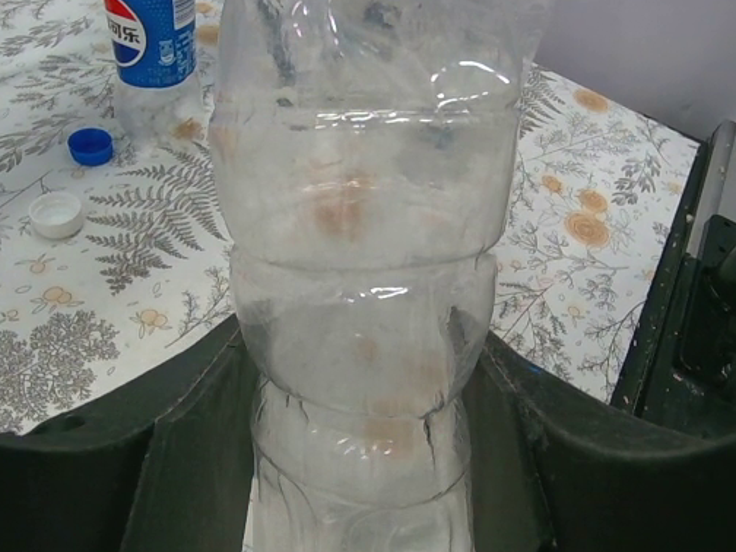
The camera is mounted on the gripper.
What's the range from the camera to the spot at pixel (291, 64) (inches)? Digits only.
3.5

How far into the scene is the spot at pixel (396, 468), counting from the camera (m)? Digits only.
0.102

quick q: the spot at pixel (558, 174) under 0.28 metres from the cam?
nope

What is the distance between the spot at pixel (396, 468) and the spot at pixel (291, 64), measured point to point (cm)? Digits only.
7.0

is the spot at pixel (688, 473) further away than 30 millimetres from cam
yep

